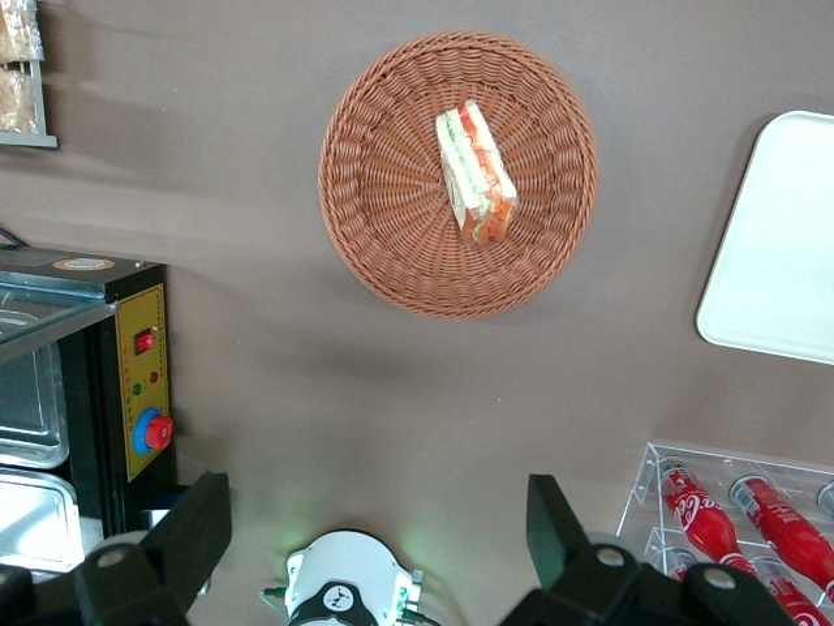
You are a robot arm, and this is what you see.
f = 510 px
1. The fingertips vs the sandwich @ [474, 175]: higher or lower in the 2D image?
lower
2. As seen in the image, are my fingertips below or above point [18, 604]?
above
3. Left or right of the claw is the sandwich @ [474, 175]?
right
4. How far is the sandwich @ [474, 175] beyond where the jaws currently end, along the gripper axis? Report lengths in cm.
33.5 cm
